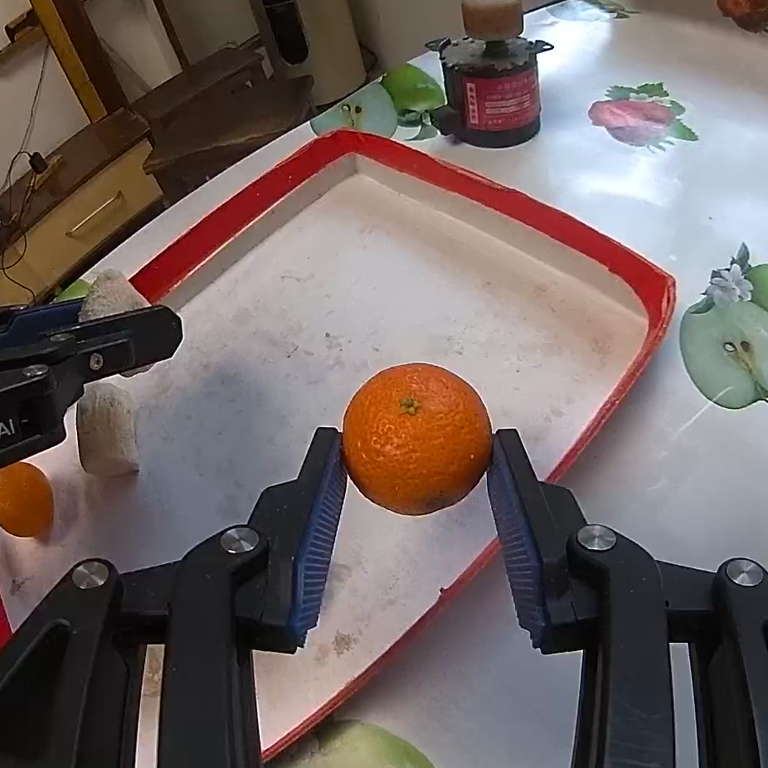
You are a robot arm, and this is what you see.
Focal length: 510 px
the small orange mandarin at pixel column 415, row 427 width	0.034 meters.
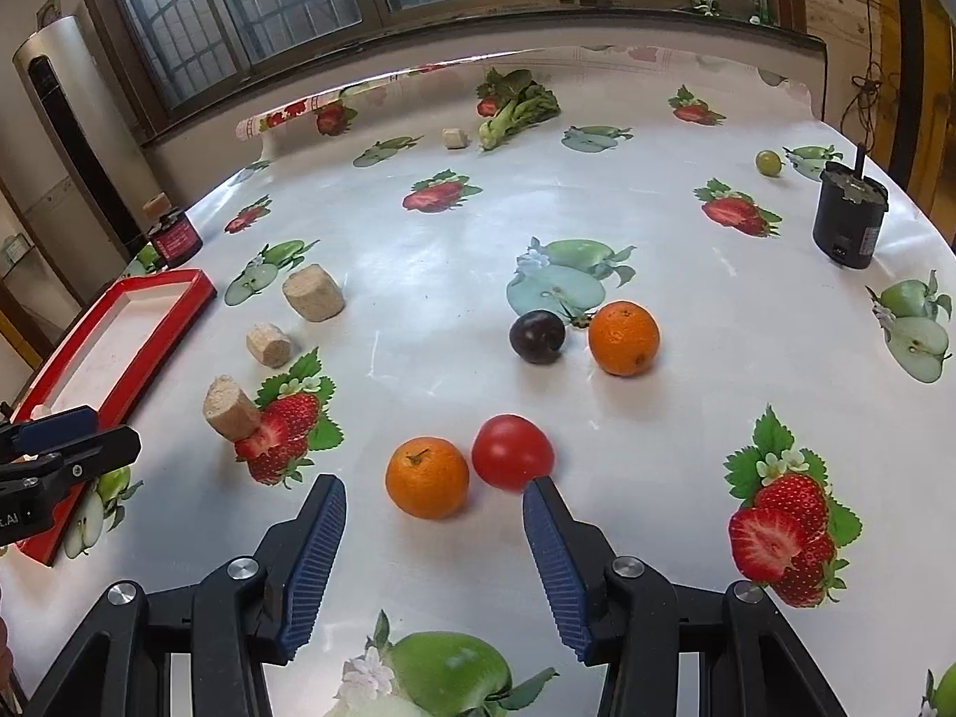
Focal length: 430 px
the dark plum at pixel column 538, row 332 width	0.027 meters.
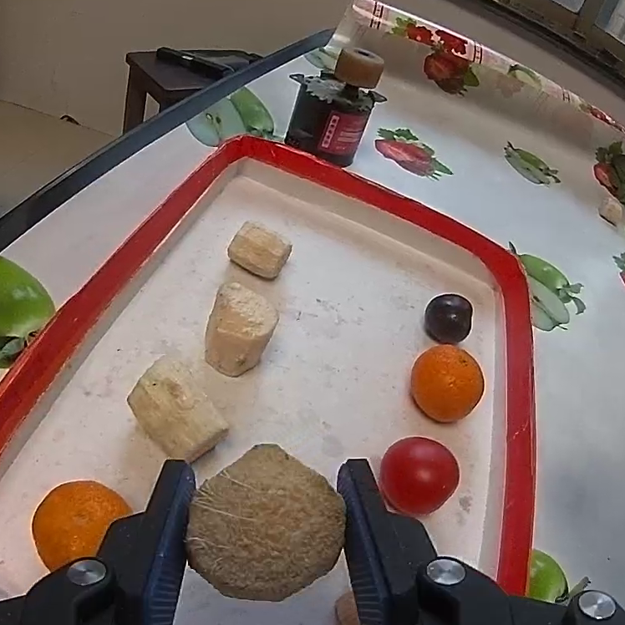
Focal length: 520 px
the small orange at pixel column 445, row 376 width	0.035 meters.
